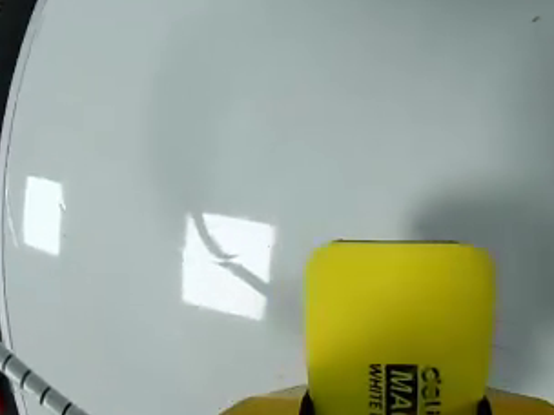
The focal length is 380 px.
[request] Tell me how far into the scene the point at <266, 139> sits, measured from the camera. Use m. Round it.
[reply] The camera is 0.19 m from the point at <266, 139>.
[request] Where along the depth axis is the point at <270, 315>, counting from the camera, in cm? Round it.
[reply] Roughly 19 cm.
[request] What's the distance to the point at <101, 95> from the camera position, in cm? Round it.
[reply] Depth: 22 cm.
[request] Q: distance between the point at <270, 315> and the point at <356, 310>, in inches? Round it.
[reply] Best guess: 4 in.
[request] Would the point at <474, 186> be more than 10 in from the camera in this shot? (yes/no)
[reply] no
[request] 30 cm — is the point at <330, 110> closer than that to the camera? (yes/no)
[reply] yes
